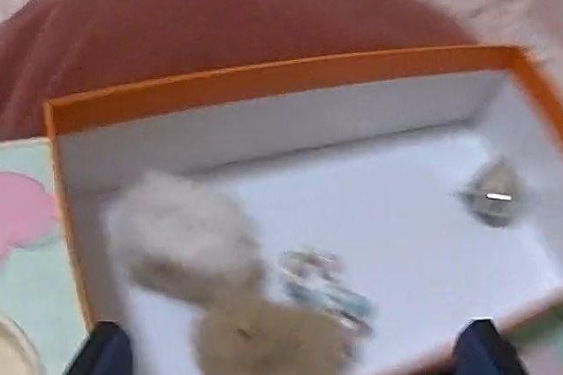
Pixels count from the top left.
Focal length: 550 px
If you spun the picture half a turn, which of the cream pompom at (x=186, y=240) or the tan pompom at (x=270, y=346) would sit lower in the frame?
=> the cream pompom
If this photo were flipped upside down, would the tan pompom at (x=270, y=346) appear above the cream pompom at (x=186, y=240)?
=> yes
